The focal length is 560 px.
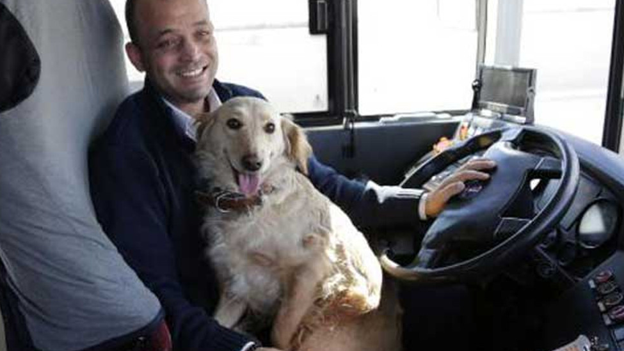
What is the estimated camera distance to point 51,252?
1.08 m

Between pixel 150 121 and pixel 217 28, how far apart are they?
5.88ft

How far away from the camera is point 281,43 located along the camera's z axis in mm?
3156

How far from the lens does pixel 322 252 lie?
155 cm

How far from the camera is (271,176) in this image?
5.28 ft

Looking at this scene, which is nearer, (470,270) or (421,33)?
(470,270)

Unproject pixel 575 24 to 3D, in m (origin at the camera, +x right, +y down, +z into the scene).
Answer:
(1.29, -0.75, 2.83)

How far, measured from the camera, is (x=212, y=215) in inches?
60.4

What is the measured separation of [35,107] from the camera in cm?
102

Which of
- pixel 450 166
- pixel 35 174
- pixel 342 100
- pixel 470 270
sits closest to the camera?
pixel 35 174

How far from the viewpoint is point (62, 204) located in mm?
1084

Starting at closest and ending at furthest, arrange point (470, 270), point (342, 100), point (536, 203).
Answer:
point (470, 270) → point (536, 203) → point (342, 100)

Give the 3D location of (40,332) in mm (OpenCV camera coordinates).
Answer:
(-570, 329, 1157)

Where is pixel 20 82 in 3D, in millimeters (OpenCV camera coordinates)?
(-533, -171, 996)

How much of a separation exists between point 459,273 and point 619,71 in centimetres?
158

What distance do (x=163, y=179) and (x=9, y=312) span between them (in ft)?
1.47

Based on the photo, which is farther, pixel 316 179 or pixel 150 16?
pixel 316 179

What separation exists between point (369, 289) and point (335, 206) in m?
0.28

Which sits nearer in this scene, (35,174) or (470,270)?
(35,174)

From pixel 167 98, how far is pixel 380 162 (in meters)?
1.43

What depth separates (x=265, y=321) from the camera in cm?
160

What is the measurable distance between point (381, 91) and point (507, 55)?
705mm

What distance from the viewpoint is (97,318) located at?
3.70ft
